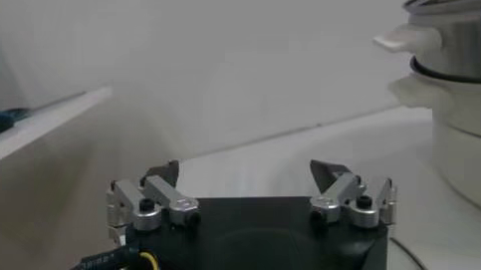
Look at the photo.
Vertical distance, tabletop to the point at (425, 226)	0.000m
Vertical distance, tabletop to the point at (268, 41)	0.200m
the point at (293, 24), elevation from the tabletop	0.219m
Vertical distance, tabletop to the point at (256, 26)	0.236m
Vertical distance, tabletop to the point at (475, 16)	0.202m
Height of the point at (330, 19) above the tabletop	0.206m
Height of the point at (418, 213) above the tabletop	0.000m
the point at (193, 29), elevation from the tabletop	0.271m
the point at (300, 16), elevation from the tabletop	0.228m
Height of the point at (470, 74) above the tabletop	0.151m
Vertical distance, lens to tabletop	0.256m
